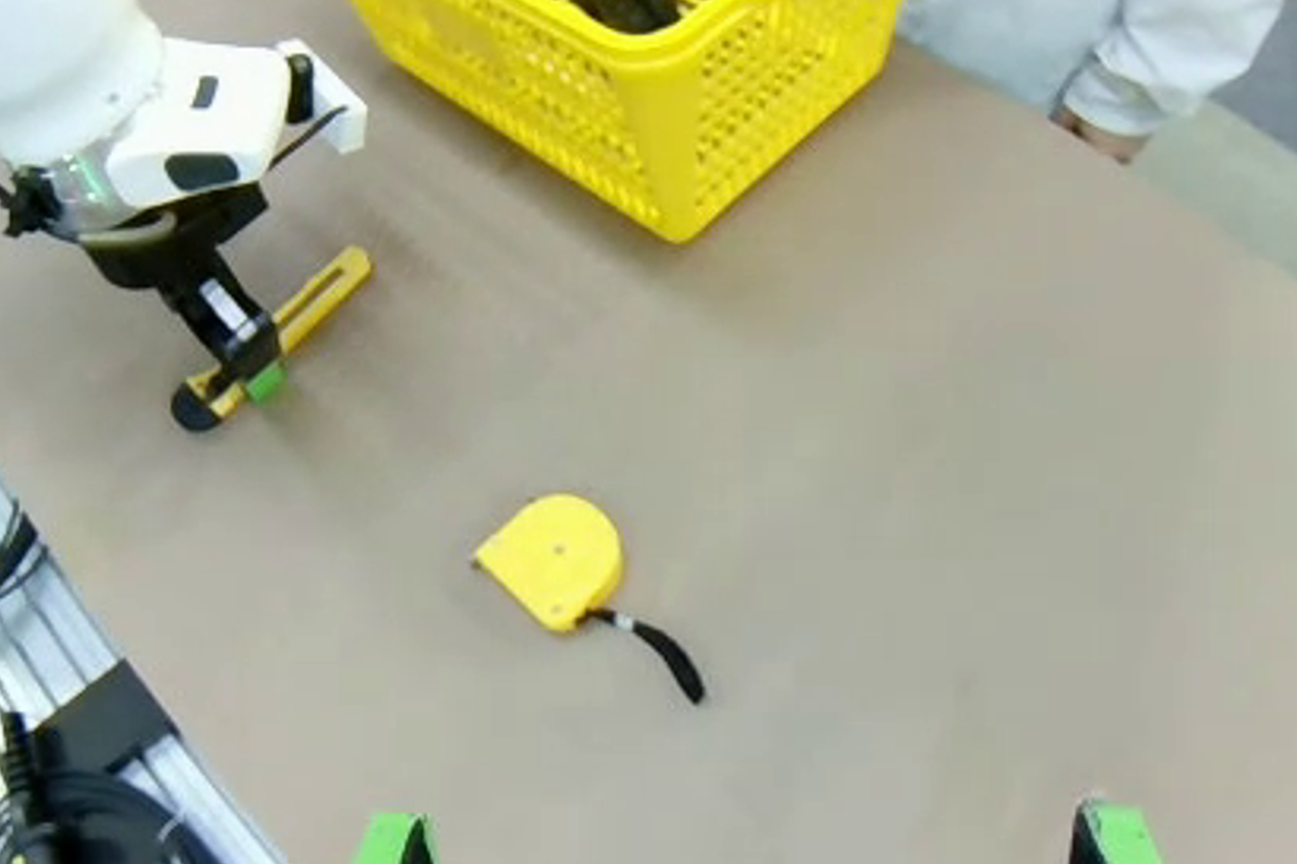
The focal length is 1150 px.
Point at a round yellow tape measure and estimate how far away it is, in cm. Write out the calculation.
Position in the image: (558, 555)
Edge pixels: (516, 515), (705, 693)
Size in the image = sqrt((705 - 516)**2 + (693 - 515)**2) = 260 px
True size ~ 12.4 cm
Depth = focal length * true size / size in the image = 1150 * 12.4 / 260 = 54.8 cm
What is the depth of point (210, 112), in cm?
42.1
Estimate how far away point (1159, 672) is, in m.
0.520
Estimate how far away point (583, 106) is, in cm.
55.2
